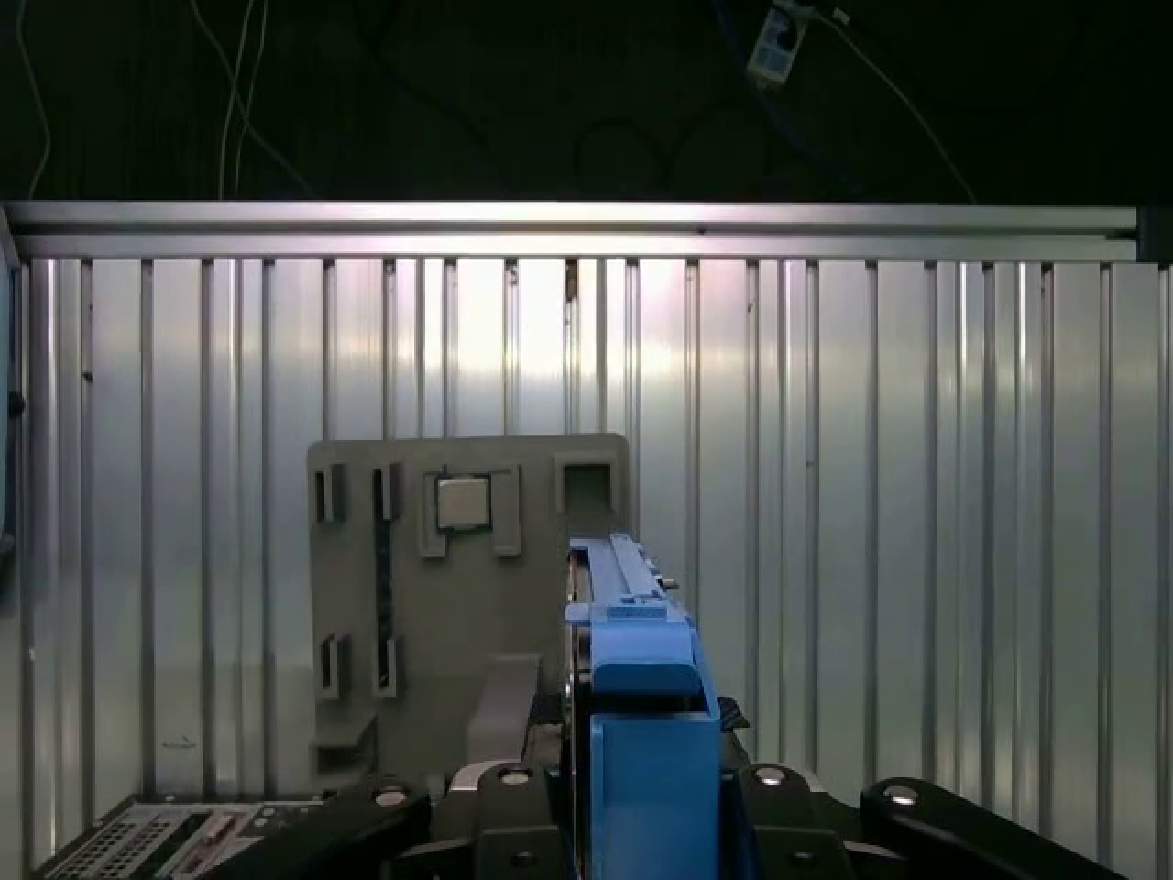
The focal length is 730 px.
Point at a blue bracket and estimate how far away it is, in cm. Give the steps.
Position in the image: (657, 715)
Edge pixels: (594, 714), (716, 701)
Size in pixels = √((716 − 594)² + (714 − 701)²) = 123 px
True size ≈ 2.1 cm
Distance from the camera = focal length × true size ÷ size in pixels = 730 × 2.1 ÷ 123 = 12.5 cm
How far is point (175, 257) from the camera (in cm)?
47.6
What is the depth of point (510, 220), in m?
0.478
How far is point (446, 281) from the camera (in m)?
0.482
